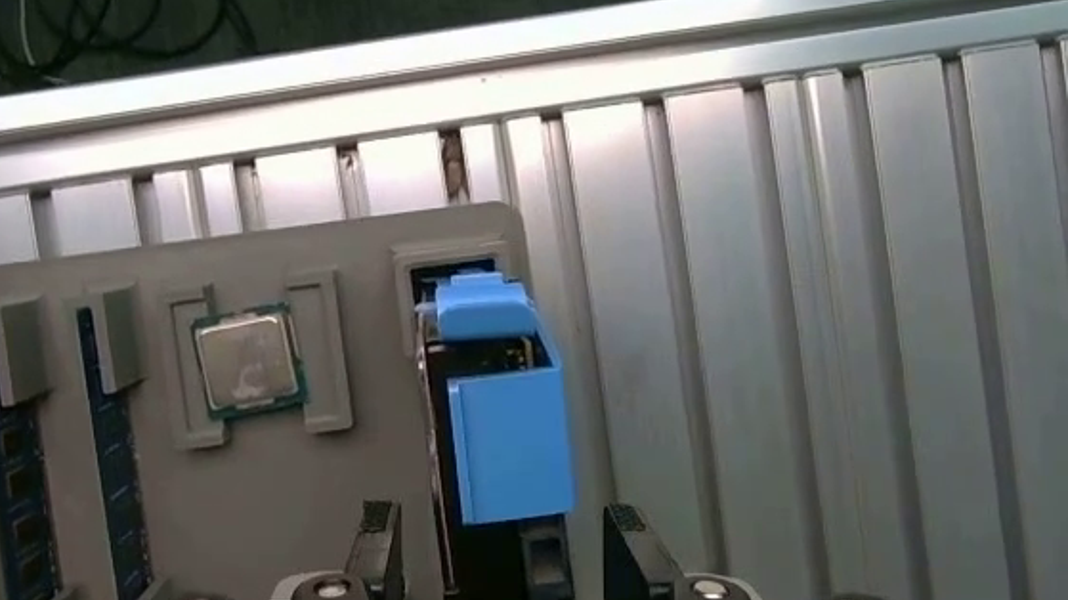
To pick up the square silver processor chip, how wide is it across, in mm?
34 mm
